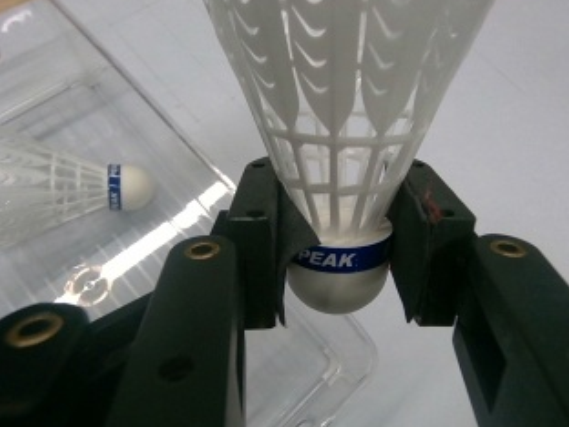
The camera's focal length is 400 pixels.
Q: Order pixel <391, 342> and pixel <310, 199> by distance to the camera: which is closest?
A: Pixel <310, 199>
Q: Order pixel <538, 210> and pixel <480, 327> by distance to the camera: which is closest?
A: Pixel <480, 327>
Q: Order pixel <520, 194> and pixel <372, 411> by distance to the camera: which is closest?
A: Pixel <372, 411>
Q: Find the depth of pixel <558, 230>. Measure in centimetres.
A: 25.9 cm
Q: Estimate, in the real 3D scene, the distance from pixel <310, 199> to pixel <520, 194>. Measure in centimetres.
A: 24.3 cm
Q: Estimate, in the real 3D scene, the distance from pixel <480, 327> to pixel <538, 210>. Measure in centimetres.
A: 23.8 cm
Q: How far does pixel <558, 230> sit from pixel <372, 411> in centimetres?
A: 17.7 cm
